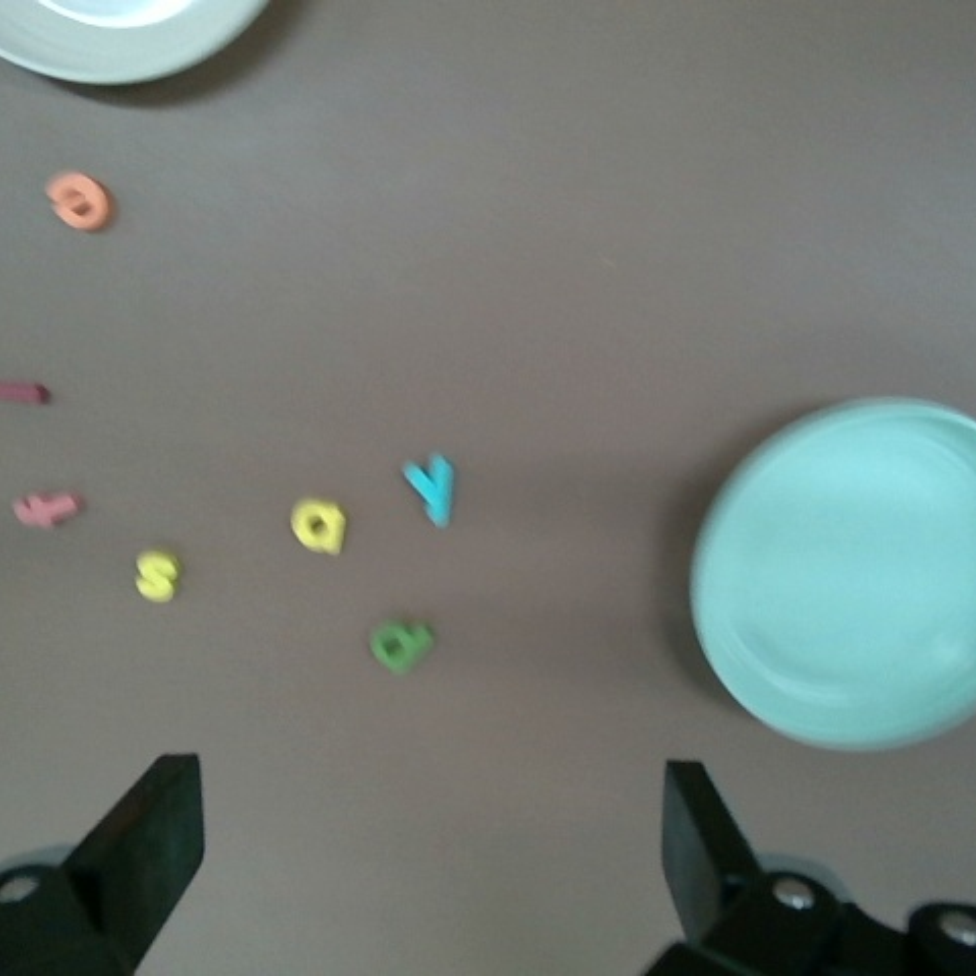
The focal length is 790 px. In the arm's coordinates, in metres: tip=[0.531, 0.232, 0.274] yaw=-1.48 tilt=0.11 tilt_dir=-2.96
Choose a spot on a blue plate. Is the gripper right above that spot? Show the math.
Blue plate: at (873, 588)
Spot straight below the gripper: (460, 486)
Gap right in the picture ≈ 0.235 m
Gap up in the picture ≈ -0.063 m
Picture right, in the arm's axes = (cos(yaw), sin(yaw)) = (cos(-1.48), sin(-1.48)) = (0.091, -0.996)
Picture up, in the arm's axes = (-sin(yaw), cos(yaw)) = (0.996, 0.091)
Move = gap right * picture right + gap up * picture up = 0.235 * (0.091, -0.996) + (-0.063) * (0.996, 0.091) = (-0.041, -0.240) m
Goal = tip + move = (0.531, 0.232) + (-0.041, -0.240) = (0.490, -0.008) m
Distance to move = sqrt((-0.041)^2 + (-0.240)^2) = 0.243 m
Lined up (within 0.02 m)? 0.243 >= 0.02, so no
